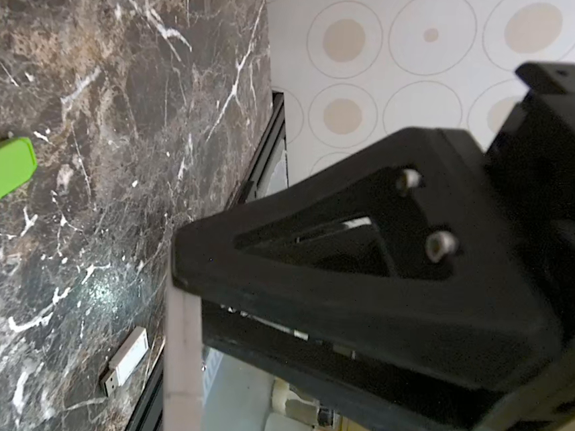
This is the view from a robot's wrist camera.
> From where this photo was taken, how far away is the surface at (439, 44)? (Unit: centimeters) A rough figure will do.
68 centimeters
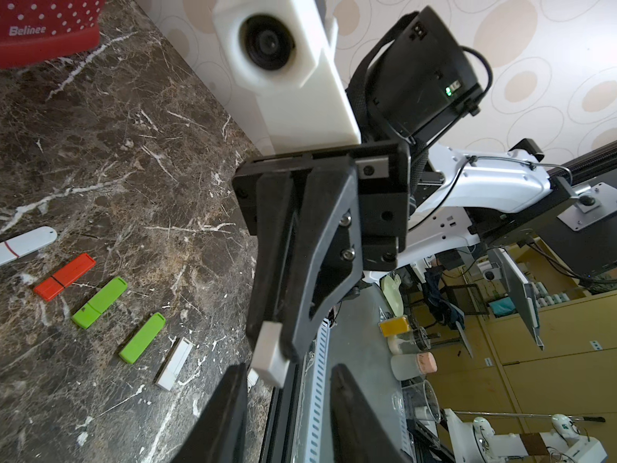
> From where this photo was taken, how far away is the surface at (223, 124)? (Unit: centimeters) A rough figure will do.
59 centimeters
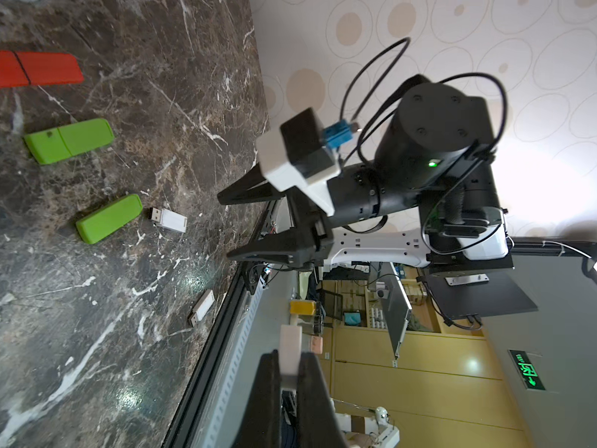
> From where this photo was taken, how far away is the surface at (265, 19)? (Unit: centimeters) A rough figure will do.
58 centimeters
